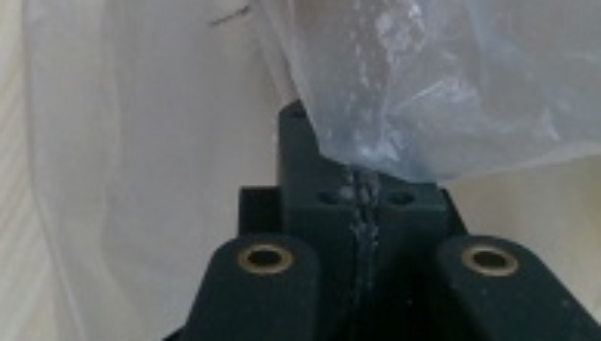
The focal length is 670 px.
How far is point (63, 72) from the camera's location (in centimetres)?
26.3

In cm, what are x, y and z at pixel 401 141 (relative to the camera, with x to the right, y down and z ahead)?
(1.5, -0.5, 10.2)

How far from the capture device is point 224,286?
0.071 metres

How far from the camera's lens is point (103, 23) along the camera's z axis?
259 mm

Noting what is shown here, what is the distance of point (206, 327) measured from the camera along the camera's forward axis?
0.065 metres

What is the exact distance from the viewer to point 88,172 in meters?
0.251

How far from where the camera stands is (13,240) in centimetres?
24.5

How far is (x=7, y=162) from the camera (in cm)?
25.3

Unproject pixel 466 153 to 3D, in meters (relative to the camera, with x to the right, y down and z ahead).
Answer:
(0.026, -0.003, 0.108)

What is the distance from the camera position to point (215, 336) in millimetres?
64

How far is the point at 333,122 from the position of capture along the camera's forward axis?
4.03 inches

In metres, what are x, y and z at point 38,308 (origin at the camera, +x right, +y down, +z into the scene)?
(-0.092, 0.048, 0.238)
